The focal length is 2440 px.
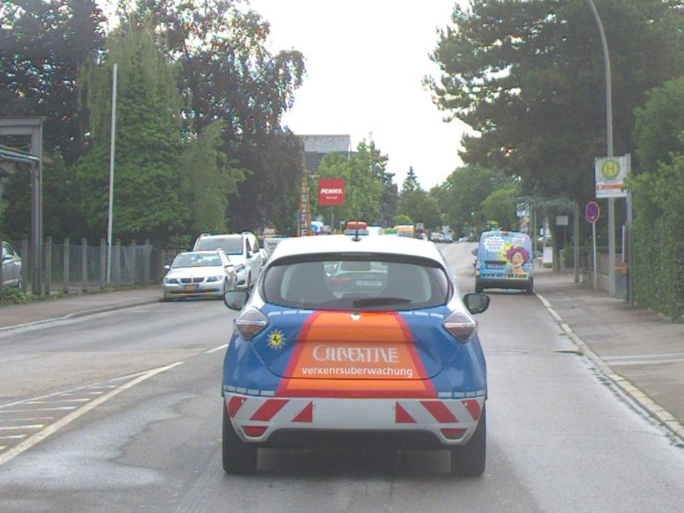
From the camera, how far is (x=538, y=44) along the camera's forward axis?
255 feet

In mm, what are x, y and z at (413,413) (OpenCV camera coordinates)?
(434, 942, 14746)

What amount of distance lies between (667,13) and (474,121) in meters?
7.14

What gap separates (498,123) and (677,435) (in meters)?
57.1

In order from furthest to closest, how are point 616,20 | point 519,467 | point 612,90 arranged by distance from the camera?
point 612,90, point 616,20, point 519,467

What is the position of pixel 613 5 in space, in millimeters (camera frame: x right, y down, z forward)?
(8048, -7395, 72266)

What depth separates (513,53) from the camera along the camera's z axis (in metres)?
76.7

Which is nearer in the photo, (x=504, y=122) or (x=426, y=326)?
(x=426, y=326)

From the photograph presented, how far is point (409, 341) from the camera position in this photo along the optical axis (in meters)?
14.8

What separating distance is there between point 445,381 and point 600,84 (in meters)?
65.9

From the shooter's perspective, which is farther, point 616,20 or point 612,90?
point 612,90

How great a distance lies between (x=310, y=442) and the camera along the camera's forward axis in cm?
1468

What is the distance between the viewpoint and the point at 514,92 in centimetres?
7815

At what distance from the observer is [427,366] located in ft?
48.6

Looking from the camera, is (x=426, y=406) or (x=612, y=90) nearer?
(x=426, y=406)

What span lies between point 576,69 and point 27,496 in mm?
62353

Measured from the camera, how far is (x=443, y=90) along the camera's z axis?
78.6 m

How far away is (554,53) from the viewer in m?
76.4

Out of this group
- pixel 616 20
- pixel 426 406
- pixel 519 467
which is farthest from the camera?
pixel 616 20

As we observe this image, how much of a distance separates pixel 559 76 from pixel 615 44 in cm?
563

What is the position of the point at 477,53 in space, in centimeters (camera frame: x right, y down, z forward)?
(421, -629, 7573)

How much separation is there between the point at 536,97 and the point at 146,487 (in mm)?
60946

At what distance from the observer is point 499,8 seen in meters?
75.3
